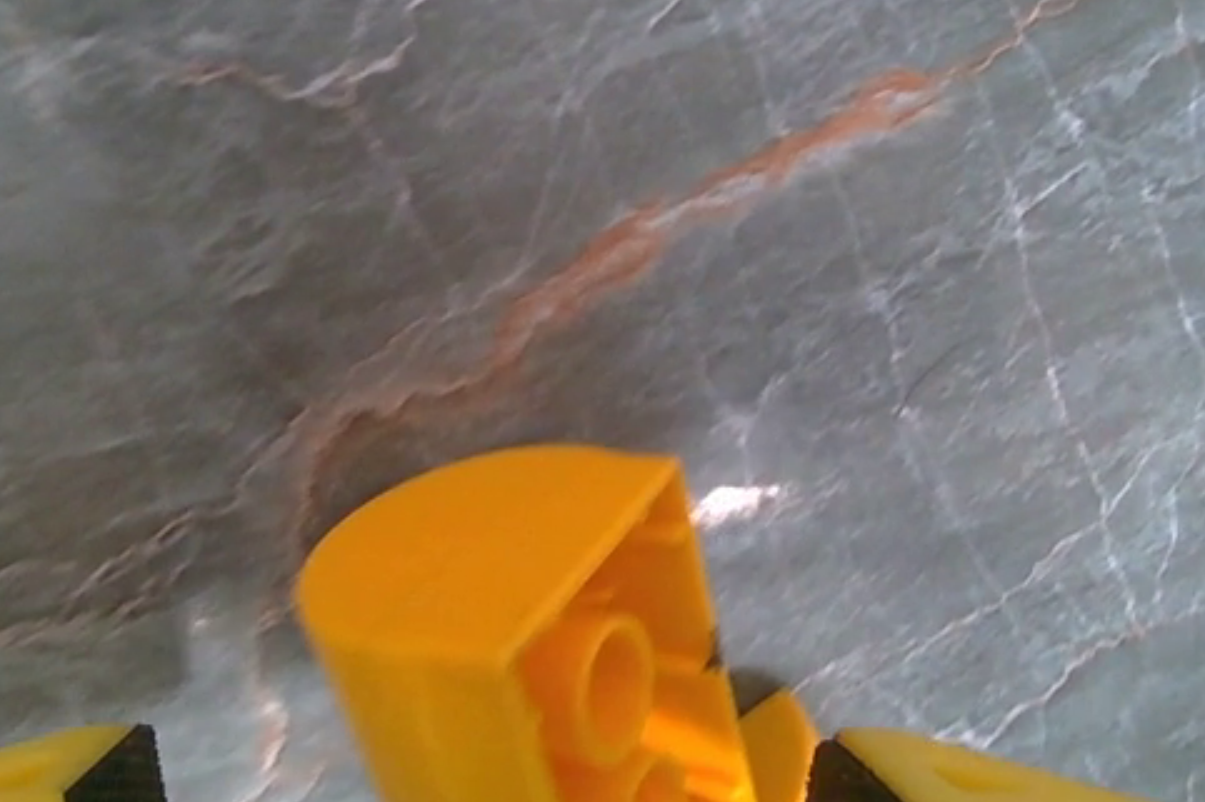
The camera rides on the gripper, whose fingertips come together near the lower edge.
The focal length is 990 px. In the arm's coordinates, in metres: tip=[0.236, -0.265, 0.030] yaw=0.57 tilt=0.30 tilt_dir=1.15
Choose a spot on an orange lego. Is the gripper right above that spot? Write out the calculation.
Orange lego: at (511, 613)
Going straight down, the gripper lands at: (485, 773)
Error right in the image ≈ -0.001 m
Error up in the image ≈ 0.023 m
Image right, in the arm's axes = (cos(yaw), sin(yaw)) = (cos(0.57), sin(0.57)) = (0.842, 0.540)
Image up, in the arm's axes = (-sin(yaw), cos(yaw)) = (-0.540, 0.842)
Move = error right × image right + error up × image up = -0.001 × (0.842, 0.540) + 0.023 × (-0.540, 0.842) = (-0.013, 0.019) m
Target = tip + move = (0.236, -0.265) + (-0.013, 0.019) = (0.223, -0.246) m
Distance to move = √((-0.013)² + 0.019²) = 0.023 m
Lined up (within 0.02 m)? 0.023 ≥ 0.02, so no
